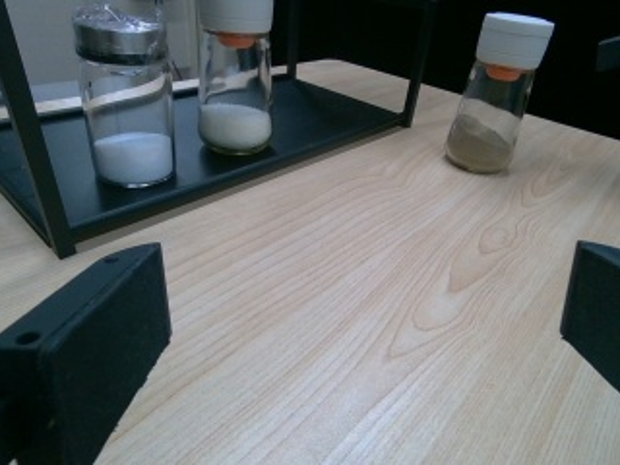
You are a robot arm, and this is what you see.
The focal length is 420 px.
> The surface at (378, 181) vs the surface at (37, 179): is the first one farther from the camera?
Yes
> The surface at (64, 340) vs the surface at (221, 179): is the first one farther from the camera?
No
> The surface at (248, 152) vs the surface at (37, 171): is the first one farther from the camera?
Yes
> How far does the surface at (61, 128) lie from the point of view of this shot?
395 millimeters
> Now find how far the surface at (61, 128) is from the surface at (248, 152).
180 millimeters
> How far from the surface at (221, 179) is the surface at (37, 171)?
128 millimeters
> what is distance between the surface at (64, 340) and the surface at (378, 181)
333 millimeters
